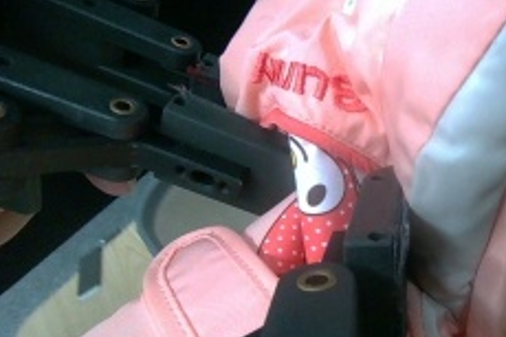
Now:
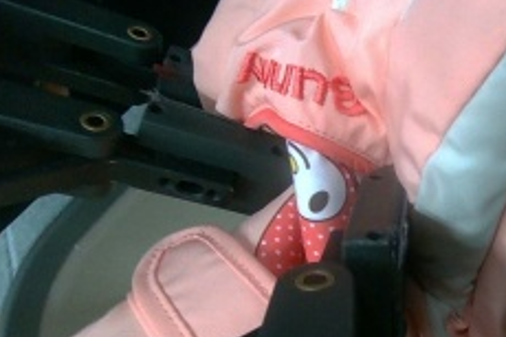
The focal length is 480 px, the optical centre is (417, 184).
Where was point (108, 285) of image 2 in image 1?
[184, 215]
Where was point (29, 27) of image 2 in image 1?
moved
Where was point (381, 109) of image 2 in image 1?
moved
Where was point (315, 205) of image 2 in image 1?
moved
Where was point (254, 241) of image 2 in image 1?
moved
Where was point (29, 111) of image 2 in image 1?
moved
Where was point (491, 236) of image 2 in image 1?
moved
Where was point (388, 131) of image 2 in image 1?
moved
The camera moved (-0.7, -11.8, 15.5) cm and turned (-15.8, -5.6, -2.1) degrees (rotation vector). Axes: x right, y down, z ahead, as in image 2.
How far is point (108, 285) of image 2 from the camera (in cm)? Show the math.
Match in image 1: (184, 215)
Lens distortion: small
With the camera's turn undone = (184, 215) rotated by (15.8, 5.6, 2.1) degrees = (237, 75)
Shift in y = 75 - 285 = -210 px
Pixels from centre = 75 - 184 = -109 px
Depth = (focal length · move down - pixels from centre · move ahead) / shift = (480 · (-11.8) - (-109) · 15.5) / (-210) = (-5664 - (-1689.5)) / (-210) = -3974.5 / (-210) = 18.9 cm
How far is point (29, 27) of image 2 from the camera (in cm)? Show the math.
Match in image 1: it moved, so can't triangulate
Depth by eye ≈ 10.8 cm
